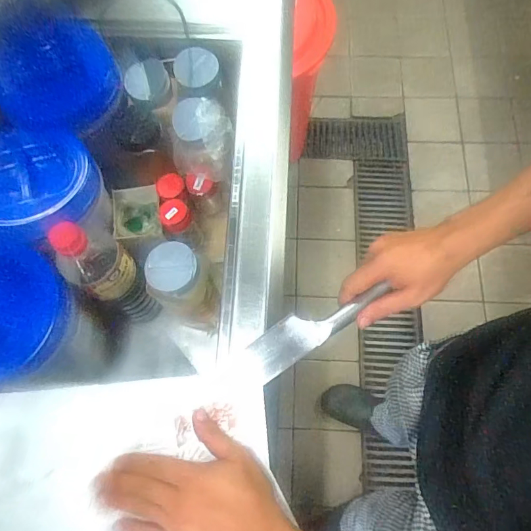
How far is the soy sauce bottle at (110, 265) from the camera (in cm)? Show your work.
Edge pixels: (47, 233), (160, 307)
Physical size ≈ 18.4 cm
Size in the image = √((160 − 47)² + (307 − 233)²) = 135 px
Focal length ≈ 410 px
Depth = focal length × physical size / size in the image = 410 × 18.4 / 135 = 55.9 cm
